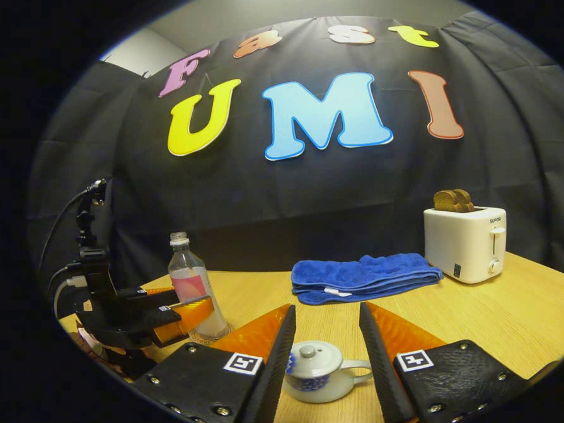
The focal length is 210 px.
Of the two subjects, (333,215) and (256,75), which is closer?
(333,215)

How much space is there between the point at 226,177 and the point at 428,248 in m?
0.657

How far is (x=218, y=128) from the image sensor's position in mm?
623

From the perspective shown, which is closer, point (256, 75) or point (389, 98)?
point (389, 98)

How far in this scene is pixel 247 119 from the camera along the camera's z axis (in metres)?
0.630

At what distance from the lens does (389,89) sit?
50.0cm

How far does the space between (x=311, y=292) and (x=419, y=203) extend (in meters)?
0.421

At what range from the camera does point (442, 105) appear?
44.9 cm

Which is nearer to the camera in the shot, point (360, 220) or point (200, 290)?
point (200, 290)

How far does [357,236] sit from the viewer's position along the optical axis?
0.543 metres

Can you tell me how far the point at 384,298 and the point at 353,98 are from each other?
25.69 inches

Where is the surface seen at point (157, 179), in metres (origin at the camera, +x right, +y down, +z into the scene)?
(-0.523, -0.151, 0.708)

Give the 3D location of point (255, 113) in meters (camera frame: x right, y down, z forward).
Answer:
(-0.109, -0.381, 0.624)

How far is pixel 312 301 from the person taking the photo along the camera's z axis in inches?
14.34

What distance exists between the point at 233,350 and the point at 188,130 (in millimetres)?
808

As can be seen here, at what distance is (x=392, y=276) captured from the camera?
342mm

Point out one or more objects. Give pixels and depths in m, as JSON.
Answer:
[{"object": "white toaster", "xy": [465, 243], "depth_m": 0.256}, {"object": "folded blue towel", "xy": [361, 277], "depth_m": 0.386}]

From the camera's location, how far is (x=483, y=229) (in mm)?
222
